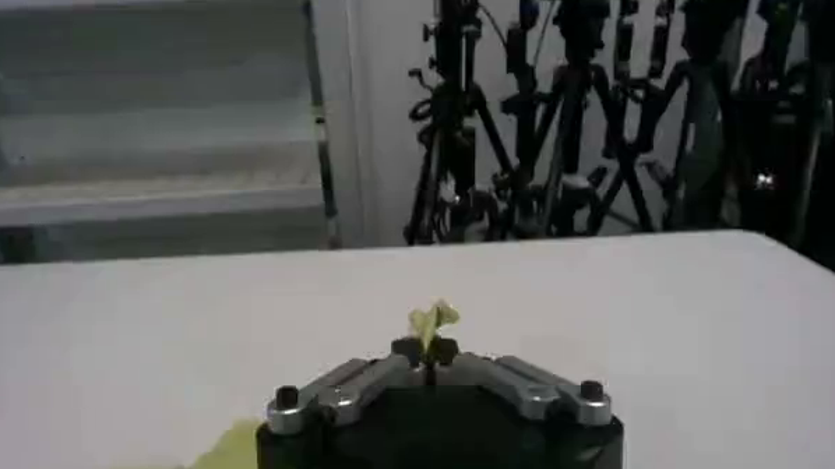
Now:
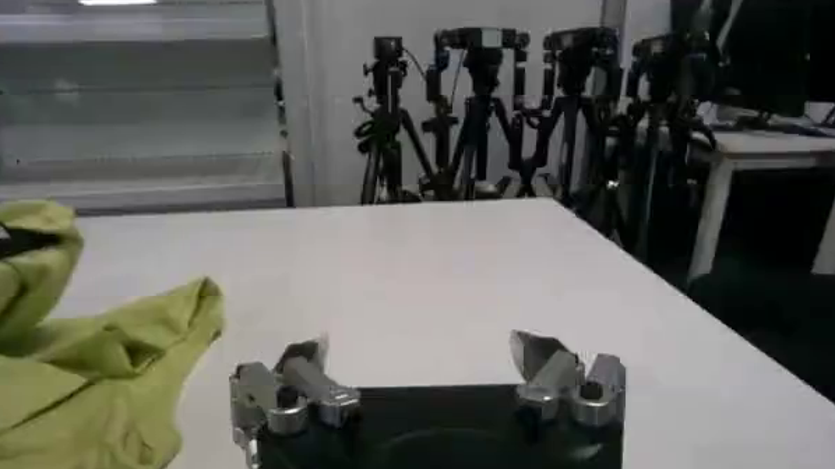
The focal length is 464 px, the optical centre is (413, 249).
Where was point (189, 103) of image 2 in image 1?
[209, 83]
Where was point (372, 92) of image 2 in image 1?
[433, 63]
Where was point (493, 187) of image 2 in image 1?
[586, 181]
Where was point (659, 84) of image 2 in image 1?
[824, 38]
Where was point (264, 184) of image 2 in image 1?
[297, 188]
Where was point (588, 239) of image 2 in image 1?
out of view
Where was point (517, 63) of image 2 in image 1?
[623, 17]
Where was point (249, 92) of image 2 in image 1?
[279, 63]
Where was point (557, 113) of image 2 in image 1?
[676, 84]
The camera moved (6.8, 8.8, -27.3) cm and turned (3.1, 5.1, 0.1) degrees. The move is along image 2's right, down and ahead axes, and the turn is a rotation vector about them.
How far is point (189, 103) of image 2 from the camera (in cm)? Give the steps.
In image 1: (209, 83)
Lens distortion: small
Corrected for the turn = (209, 83) rotated by (-3.1, -5.1, -0.1) degrees = (162, 105)
Parallax in x = 162 - 189 = -27 px
Pixels from centre = 162 - 413 = -251 px
Depth = (focal length · move right - pixels from centre · move ahead) / parallax = (464 · 6.8 - (-251) · (-27.3)) / (-27) = (3155.2 - 6852.3) / (-27) = -3697.1 / (-27) = 136.9 cm
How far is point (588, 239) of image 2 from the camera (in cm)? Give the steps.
In image 1: out of view, so can't triangulate
Depth by eye ≈ 58.3 cm
